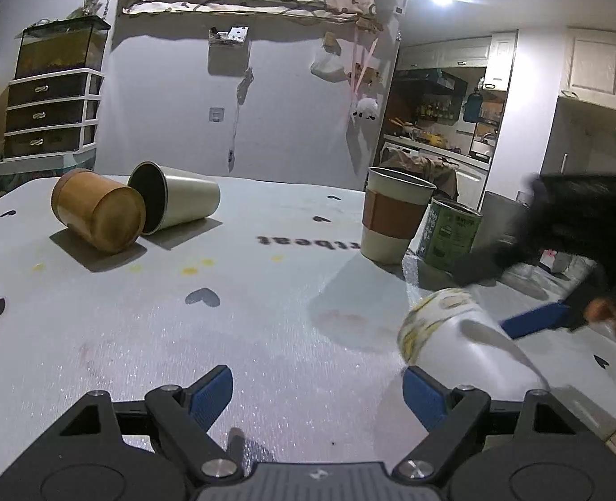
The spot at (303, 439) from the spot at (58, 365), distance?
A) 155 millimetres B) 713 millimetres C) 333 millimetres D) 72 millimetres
A) 155 millimetres
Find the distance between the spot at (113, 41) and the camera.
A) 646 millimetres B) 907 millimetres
B) 907 millimetres
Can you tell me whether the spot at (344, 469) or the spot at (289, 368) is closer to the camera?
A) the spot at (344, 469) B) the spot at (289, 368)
A) the spot at (344, 469)
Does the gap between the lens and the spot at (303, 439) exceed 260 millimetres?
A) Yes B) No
B) No
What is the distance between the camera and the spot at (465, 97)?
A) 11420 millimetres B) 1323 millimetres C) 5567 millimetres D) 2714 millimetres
D) 2714 millimetres
